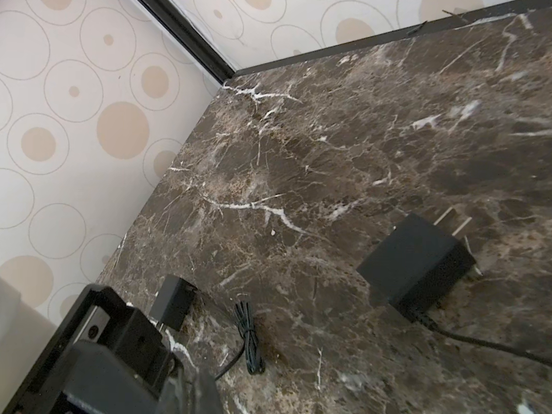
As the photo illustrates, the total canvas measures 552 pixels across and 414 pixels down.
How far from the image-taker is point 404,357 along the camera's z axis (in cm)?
22.7

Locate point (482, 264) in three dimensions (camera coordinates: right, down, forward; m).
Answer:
(0.110, 0.029, 0.230)

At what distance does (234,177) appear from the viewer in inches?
17.84

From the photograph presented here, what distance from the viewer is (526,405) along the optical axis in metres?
0.188

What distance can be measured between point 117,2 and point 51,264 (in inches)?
18.93

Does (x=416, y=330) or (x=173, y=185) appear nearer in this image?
(x=416, y=330)

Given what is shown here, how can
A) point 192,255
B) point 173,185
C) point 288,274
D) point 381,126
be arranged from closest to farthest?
point 288,274, point 381,126, point 192,255, point 173,185

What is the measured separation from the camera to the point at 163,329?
0.381 m

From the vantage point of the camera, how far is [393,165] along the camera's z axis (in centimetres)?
30.4

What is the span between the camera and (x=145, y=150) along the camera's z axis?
26.11 inches

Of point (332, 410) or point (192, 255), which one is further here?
point (192, 255)

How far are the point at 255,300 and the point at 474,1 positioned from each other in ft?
1.061

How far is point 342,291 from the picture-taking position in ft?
0.896

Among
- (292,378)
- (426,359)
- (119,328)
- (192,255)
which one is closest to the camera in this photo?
(119,328)

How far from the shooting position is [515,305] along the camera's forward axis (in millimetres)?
211

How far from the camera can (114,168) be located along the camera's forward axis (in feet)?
2.075

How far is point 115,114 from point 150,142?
0.085 m

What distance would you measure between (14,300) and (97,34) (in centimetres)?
61.8

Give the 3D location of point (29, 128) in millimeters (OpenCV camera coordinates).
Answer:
(-434, -131, 530)

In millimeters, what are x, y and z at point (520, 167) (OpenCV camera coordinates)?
(138, -23, 246)

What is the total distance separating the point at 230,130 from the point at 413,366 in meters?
0.394

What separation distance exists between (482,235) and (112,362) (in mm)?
214

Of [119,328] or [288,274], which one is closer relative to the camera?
[119,328]
